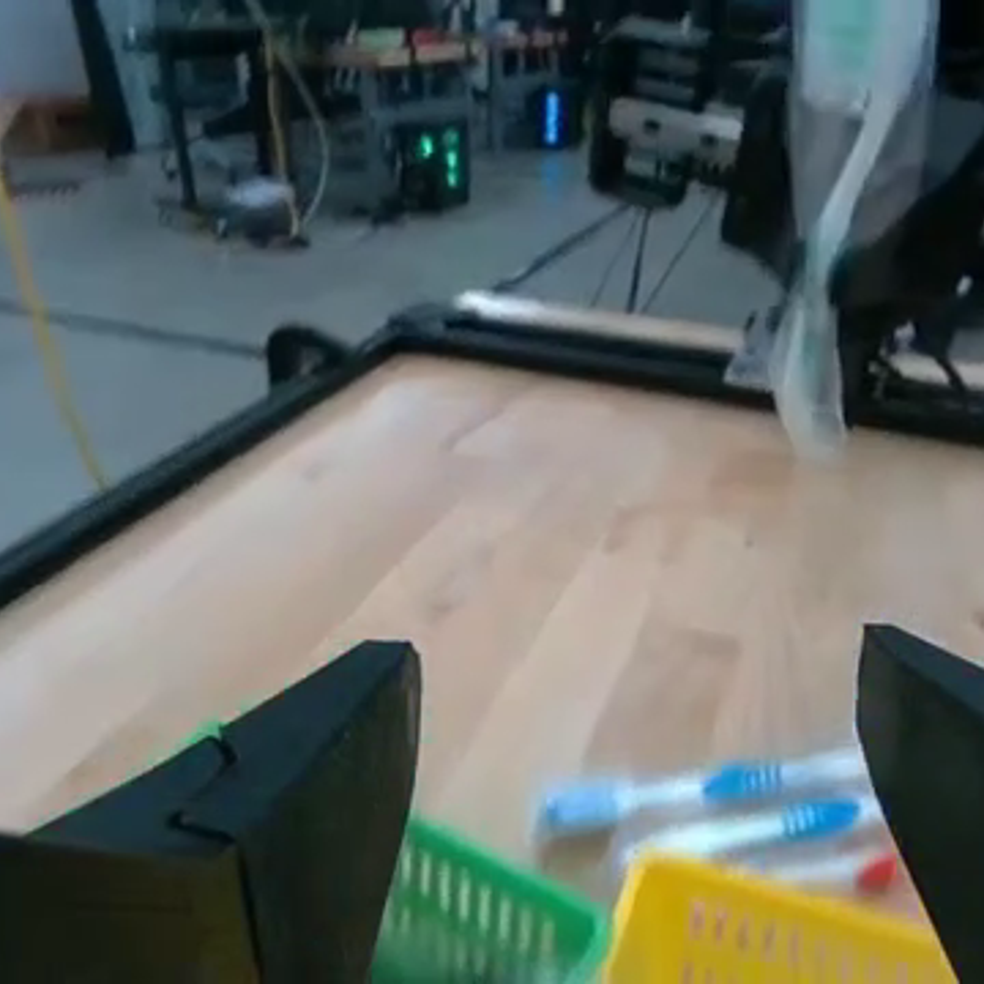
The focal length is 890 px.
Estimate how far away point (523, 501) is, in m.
0.543
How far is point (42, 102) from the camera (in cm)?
549.2
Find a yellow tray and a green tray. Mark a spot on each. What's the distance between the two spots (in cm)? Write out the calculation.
Yellow tray: pixel (720, 927), depth ≈ 25.3 cm
Green tray: pixel (482, 925), depth ≈ 25.3 cm
Offset in the image plane ≈ 6.8 cm
Depth offset = 25.3 - 25.3 = 0.0 cm
Straight-line distance = sqrt(offset in the image plane^2 + depth offset^2) = sqrt(6.8^2 + 0.0^2) = 6.8 cm
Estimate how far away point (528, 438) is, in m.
0.619
